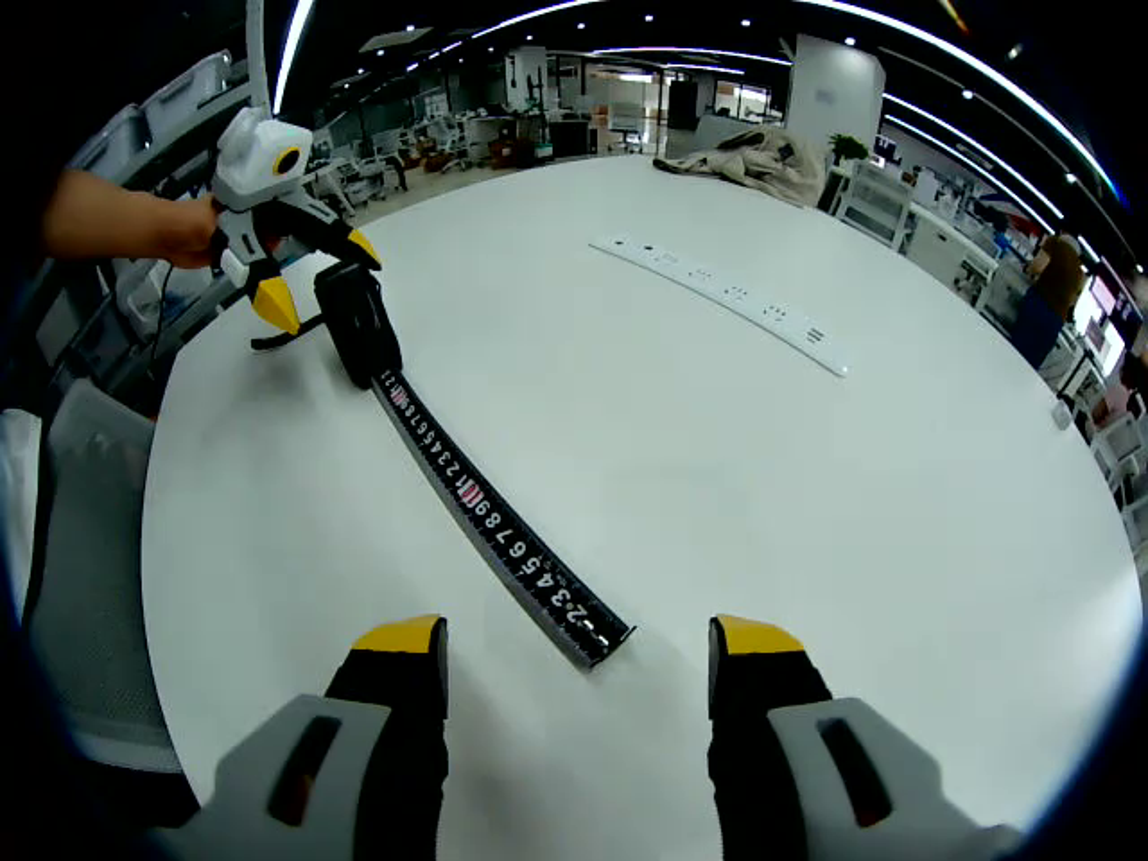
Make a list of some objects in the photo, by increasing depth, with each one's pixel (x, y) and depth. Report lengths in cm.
black tape measure: [558, 601]; 14.8 cm
white power strip: [793, 327]; 29.1 cm
beige cloth: [775, 162]; 65.5 cm

